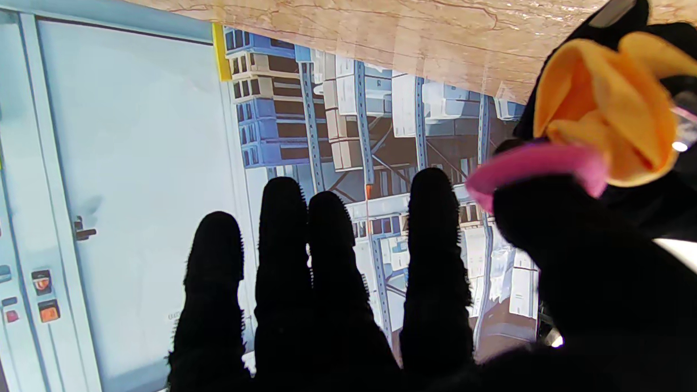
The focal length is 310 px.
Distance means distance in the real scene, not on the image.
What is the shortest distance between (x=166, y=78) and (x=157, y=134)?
6.3 cm

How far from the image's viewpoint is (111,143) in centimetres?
31.5

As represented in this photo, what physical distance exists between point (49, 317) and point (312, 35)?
407 mm

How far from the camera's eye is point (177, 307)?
35.8 centimetres

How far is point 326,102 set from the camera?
0.467m

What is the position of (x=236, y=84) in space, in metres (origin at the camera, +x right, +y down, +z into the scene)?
(-0.139, -0.140, 0.386)

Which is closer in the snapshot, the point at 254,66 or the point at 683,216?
the point at 683,216

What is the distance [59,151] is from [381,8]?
0.339 metres

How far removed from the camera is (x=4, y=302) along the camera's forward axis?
0.273m

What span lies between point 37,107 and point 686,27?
45.9cm

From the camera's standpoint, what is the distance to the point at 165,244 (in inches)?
13.71

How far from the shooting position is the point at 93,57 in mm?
302

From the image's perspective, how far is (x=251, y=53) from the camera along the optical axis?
39.5 cm

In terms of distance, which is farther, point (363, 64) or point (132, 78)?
point (363, 64)

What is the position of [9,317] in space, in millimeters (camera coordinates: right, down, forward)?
(-308, 111, 276)

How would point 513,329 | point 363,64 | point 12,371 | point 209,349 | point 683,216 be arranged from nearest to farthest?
point 209,349 → point 683,216 → point 12,371 → point 363,64 → point 513,329

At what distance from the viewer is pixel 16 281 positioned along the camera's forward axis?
0.278 m
